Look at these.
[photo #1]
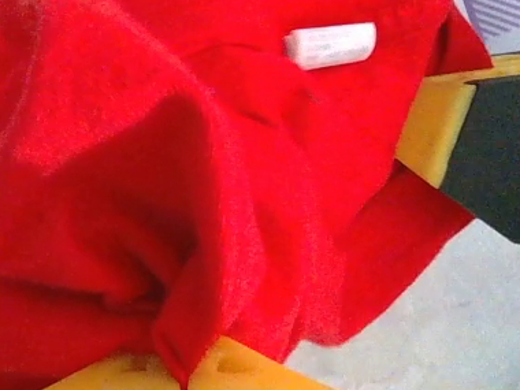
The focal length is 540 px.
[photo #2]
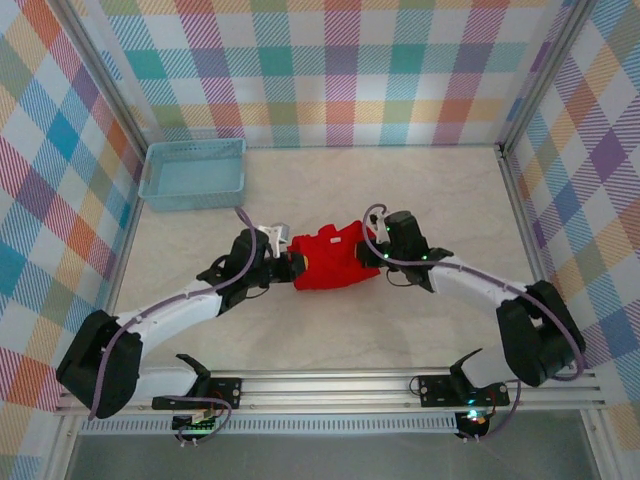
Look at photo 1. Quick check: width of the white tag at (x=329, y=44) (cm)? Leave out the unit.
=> 1.1
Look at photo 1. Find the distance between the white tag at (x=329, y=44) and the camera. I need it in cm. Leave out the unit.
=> 14.2
